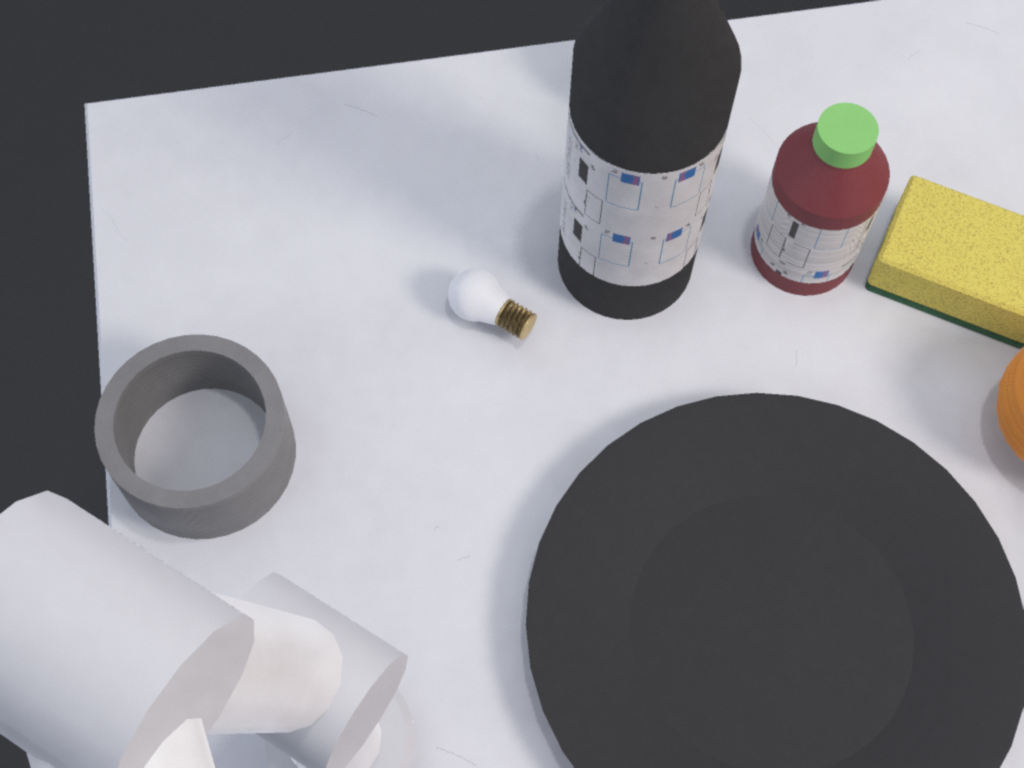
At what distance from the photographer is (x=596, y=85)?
0.656 meters

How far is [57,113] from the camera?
6.252 feet

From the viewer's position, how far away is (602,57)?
25.49 inches

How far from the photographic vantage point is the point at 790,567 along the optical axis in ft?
2.506

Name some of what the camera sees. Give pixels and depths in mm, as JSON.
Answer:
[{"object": "bottle", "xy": [820, 201], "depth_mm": 752}, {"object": "plate", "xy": [773, 599], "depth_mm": 757}]

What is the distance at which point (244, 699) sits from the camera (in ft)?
1.453

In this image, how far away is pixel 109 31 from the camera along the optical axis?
195.8 centimetres

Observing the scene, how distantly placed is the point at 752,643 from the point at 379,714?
0.758 feet

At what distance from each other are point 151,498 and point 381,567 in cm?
12.1

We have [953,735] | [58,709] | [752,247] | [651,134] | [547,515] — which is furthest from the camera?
[752,247]

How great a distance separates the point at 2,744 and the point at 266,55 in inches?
35.94

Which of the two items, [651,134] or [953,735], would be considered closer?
[651,134]

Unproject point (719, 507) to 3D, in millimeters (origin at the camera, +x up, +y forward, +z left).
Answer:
(-64, 777, -108)

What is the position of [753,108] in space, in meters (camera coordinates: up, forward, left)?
(0.163, 0.883, -0.143)

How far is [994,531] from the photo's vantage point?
0.757 m

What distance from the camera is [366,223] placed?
849 millimetres

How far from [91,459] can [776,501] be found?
1122mm

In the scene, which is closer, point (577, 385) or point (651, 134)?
point (651, 134)
